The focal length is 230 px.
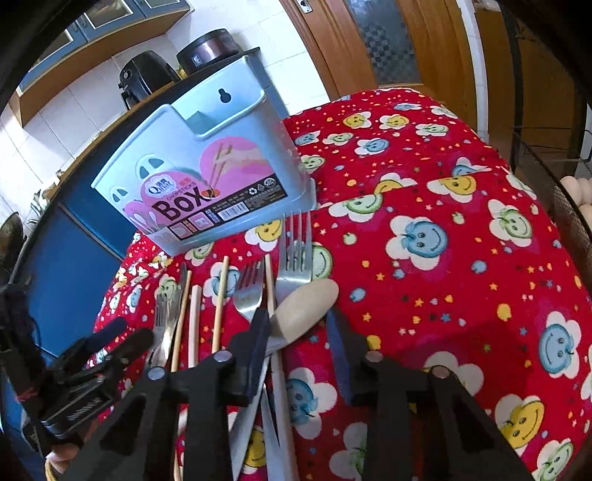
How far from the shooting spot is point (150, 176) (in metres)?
0.147

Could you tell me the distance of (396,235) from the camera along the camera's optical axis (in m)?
0.131

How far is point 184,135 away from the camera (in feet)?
0.408

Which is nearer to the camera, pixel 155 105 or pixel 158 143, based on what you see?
pixel 158 143

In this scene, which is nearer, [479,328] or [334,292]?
[479,328]

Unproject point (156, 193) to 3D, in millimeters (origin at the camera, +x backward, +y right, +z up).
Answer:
(-159, -118, 54)

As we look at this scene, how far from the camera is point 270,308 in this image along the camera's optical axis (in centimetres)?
14.2

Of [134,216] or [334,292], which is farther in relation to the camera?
[134,216]

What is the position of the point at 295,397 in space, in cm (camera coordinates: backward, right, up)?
(-10.6, -0.1, -7.6)

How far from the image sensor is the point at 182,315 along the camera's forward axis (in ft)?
0.557

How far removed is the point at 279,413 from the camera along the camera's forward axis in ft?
0.332

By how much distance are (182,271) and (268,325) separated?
0.418 ft

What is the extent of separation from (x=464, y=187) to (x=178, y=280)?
0.255 m

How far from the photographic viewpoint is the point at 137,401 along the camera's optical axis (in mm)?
51

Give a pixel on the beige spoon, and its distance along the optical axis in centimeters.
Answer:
[305, 303], 12.6 centimeters

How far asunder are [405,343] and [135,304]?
0.272 metres

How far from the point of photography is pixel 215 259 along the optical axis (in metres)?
0.191

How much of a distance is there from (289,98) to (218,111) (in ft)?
4.300
